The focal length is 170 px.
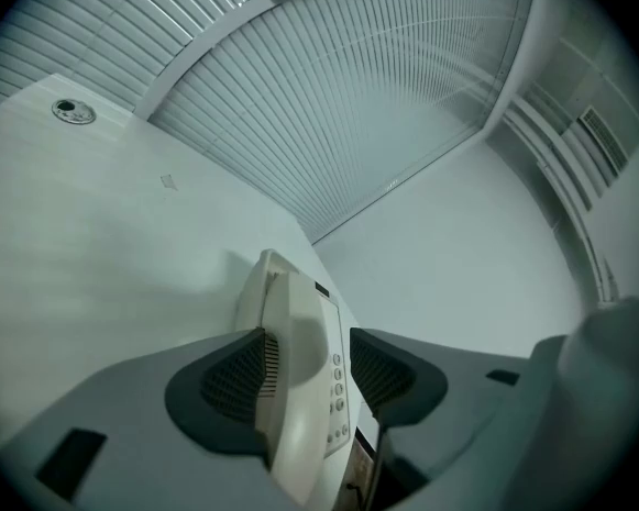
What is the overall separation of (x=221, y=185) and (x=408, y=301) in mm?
1252

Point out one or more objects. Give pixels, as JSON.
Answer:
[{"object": "handset", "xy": [296, 374]}]

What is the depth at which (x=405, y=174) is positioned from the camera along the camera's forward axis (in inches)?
39.23

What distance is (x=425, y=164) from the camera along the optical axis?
3.250 feet

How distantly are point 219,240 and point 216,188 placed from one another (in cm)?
13.9

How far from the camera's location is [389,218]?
3.624 ft

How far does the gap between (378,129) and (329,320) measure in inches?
27.38

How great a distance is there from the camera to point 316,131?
42.6 centimetres

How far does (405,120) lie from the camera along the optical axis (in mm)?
540

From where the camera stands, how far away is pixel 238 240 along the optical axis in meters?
0.263

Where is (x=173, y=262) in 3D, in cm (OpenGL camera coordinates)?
(-15.0, -0.8, -13.7)

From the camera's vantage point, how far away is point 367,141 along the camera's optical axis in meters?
0.570

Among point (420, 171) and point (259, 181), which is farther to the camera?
point (420, 171)

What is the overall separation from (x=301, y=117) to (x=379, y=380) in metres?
0.528

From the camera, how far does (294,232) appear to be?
1.922ft

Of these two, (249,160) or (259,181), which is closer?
(249,160)

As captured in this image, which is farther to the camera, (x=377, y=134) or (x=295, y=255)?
(x=377, y=134)

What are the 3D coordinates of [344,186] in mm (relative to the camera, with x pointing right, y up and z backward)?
(127, 345, -784)
